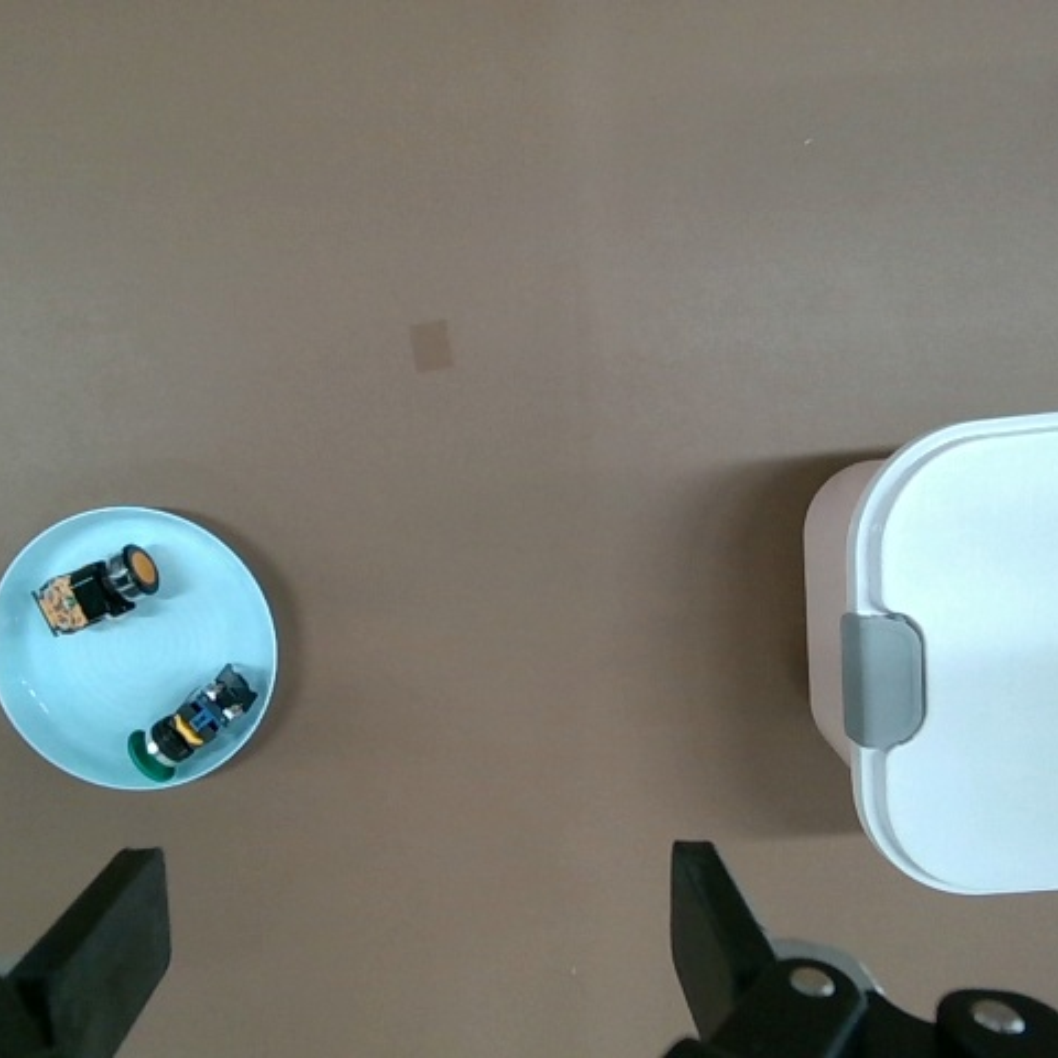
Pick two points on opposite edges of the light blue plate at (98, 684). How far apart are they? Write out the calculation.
Physical size: about 18.2 cm
Opposite edges: (132, 508), (132, 787)
Size in the image = 787 - 508 = 279 px
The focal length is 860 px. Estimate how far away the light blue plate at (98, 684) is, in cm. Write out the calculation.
Depth = focal length * physical size / size in the image = 860 * 18.2 / 279 = 56.1 cm
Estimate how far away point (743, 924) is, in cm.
12.0
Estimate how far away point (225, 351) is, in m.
0.541
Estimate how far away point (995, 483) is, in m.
0.399
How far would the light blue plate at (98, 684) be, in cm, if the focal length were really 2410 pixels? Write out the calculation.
Depth = focal length * physical size / size in the image = 2410 * 18.2 / 279 = 157.2 cm
